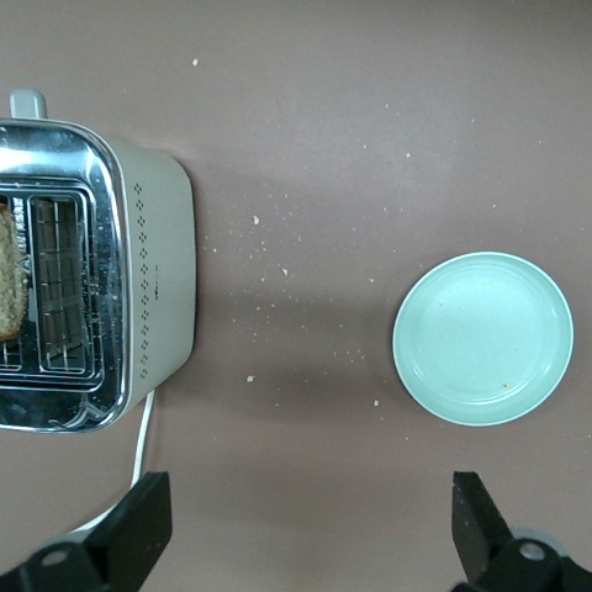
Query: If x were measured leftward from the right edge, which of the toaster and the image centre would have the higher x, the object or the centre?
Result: the object
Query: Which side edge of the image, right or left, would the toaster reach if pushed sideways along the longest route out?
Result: right
